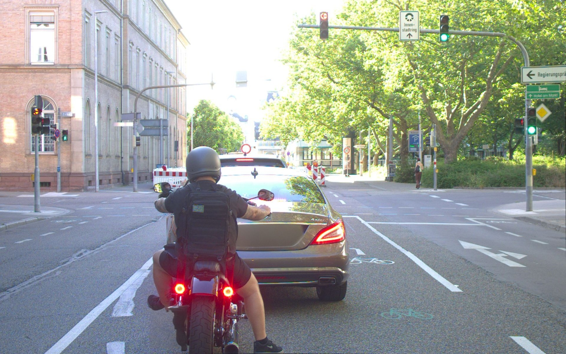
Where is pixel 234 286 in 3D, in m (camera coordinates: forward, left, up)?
(7.08, 0.33, -0.78)

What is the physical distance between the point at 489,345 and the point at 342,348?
4.15ft

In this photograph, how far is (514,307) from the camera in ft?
34.6

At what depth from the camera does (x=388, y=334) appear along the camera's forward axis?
8873mm

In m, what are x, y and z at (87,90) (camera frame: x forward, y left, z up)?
(48.25, 9.22, 3.94)

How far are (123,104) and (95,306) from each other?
48.0 m

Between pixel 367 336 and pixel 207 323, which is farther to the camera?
pixel 367 336

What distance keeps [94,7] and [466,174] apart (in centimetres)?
2148

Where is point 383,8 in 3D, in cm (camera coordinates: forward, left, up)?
(5279, -535, 855)

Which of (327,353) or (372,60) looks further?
(372,60)

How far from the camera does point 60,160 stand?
48402 millimetres

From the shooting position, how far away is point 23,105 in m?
48.3

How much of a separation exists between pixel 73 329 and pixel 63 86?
133 feet

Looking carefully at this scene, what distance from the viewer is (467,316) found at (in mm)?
9921

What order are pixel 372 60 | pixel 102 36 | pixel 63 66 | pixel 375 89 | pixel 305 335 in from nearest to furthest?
pixel 305 335
pixel 63 66
pixel 102 36
pixel 372 60
pixel 375 89

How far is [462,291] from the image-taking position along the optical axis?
468 inches

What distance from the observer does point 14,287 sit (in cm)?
1253

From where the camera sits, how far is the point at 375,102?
75.7 m

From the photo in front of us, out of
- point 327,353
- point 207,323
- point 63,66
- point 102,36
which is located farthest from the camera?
point 102,36

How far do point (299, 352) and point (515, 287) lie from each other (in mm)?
5041

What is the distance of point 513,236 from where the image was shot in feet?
69.7

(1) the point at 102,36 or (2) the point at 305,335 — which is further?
(1) the point at 102,36

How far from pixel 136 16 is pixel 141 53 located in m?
3.32
